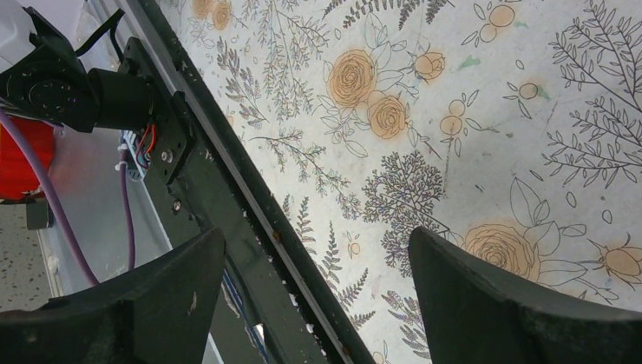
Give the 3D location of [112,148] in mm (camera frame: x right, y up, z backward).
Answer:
(-295, 48, -525)

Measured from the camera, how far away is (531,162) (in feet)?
0.62

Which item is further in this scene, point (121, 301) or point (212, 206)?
point (212, 206)

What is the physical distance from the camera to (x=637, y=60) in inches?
6.40

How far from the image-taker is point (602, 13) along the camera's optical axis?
0.559ft

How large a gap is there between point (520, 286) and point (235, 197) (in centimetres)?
28.6

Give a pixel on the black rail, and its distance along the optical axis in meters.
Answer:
(216, 192), 0.361 meters

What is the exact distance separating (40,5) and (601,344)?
30.17 inches

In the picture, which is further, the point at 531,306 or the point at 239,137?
the point at 239,137

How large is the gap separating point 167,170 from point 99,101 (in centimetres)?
9.5

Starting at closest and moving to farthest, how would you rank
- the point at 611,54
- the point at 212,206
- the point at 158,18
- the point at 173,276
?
the point at 173,276
the point at 611,54
the point at 212,206
the point at 158,18

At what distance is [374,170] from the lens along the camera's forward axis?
248mm

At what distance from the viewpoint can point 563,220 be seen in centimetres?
17.9

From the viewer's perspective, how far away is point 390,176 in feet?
0.79

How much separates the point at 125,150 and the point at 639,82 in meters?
0.52

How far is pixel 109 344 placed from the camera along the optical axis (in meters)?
0.07

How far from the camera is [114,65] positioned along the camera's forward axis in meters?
0.51

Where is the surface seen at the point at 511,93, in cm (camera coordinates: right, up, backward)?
(9.8, 4.6, -19.4)
